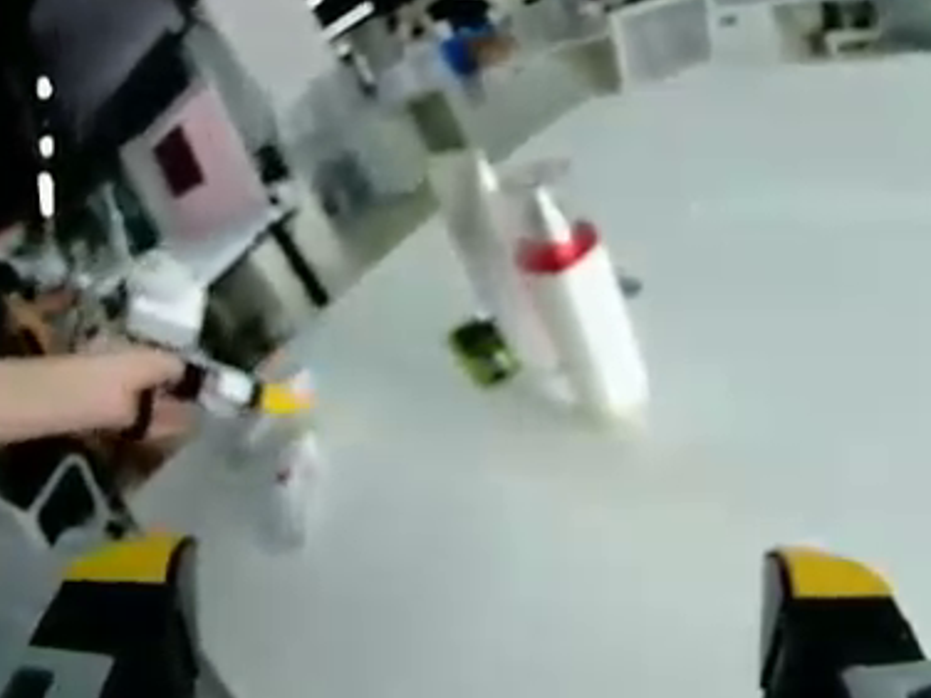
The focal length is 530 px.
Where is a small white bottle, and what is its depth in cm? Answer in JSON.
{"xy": [568, 271], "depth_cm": 26.8}
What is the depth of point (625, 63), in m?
1.60
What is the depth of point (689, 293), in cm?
39.8
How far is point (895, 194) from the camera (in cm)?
36.8
